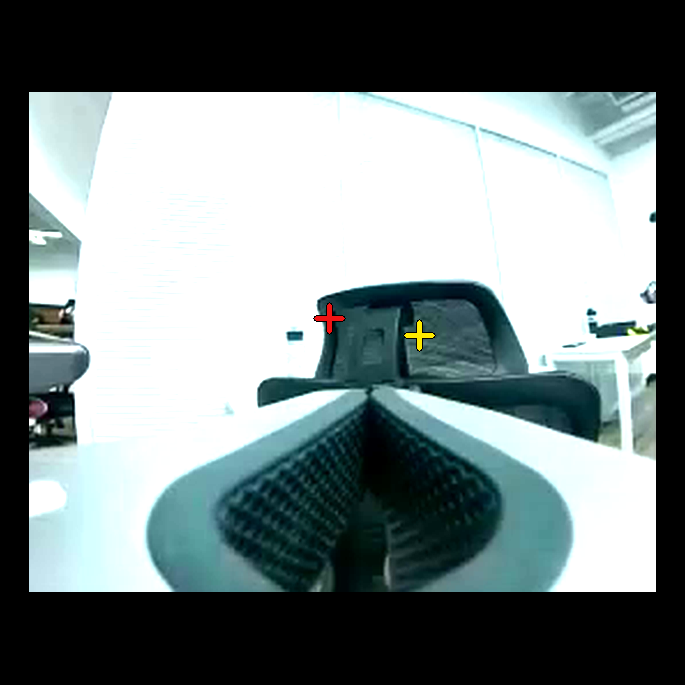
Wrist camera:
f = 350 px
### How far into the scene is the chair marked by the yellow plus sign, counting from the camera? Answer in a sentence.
From the lens, the chair marked by the yellow plus sign is about 0.49 meters away.

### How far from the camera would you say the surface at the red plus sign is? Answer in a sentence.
Along the camera's viewing axis, the surface at the red plus sign is 0.60 meters out.

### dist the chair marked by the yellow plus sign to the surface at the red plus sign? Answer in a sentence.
The direct distance between the chair marked by the yellow plus sign and the surface at the red plus sign works out to 0.17 meters.

